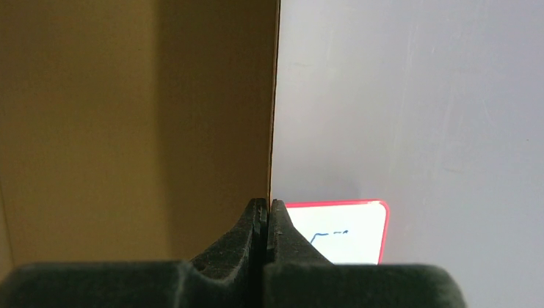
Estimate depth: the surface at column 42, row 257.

9.0 in

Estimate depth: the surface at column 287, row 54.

22.2 in

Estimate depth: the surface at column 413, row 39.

18.8 in

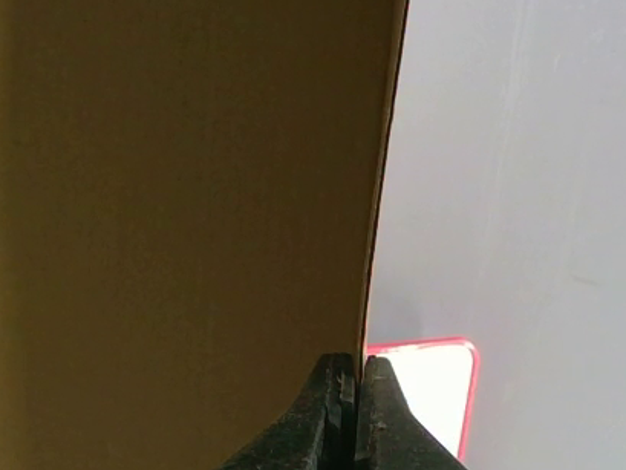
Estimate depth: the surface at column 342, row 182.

6.6 in

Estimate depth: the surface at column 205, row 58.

7.1 in

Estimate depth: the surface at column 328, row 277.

6.7 in

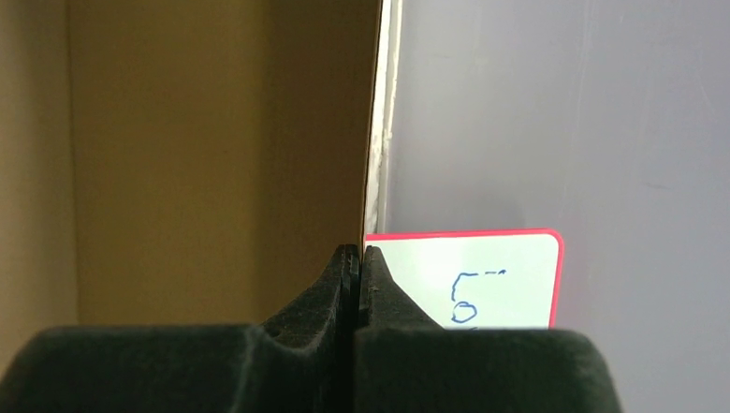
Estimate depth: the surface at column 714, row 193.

15.5 in

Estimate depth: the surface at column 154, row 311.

9.3 in

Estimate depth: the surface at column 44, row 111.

8.9 in

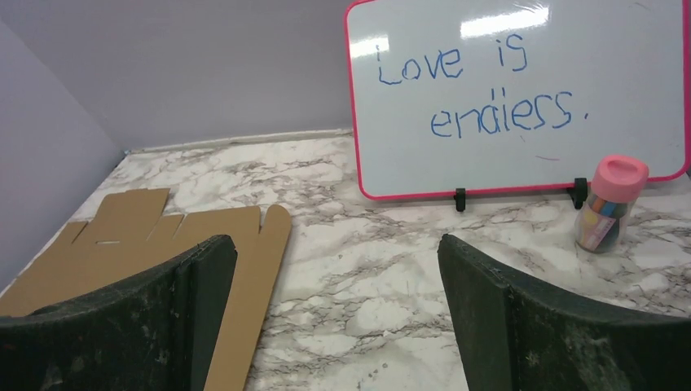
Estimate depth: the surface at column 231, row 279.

5.7 in

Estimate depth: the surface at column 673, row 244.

16.0 in

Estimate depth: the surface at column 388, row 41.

20.2 in

